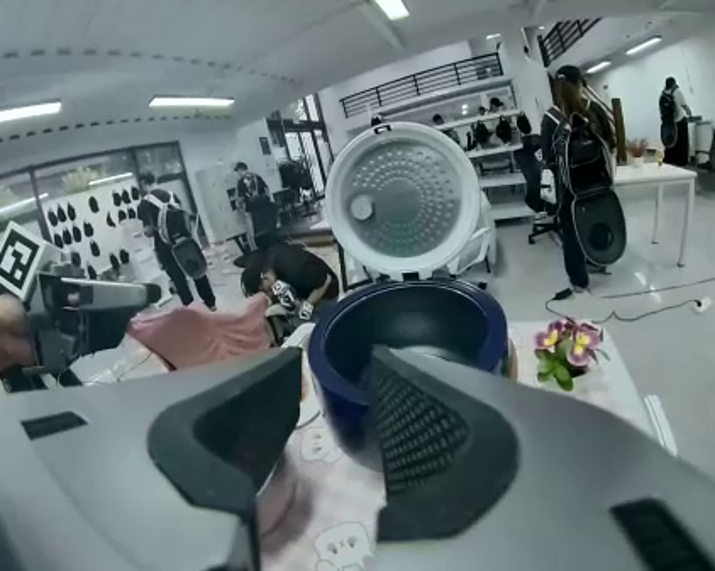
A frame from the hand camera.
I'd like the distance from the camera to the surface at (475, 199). 0.39 metres
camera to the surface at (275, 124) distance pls 3.96 metres
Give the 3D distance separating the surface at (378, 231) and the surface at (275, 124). 4.76 metres
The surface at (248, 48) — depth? 1.96 metres
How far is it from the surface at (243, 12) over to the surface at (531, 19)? 3.47 metres
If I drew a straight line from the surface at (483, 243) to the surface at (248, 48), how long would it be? 3.20 metres
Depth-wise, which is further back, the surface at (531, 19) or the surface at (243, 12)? the surface at (531, 19)
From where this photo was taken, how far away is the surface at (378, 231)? 0.47 metres
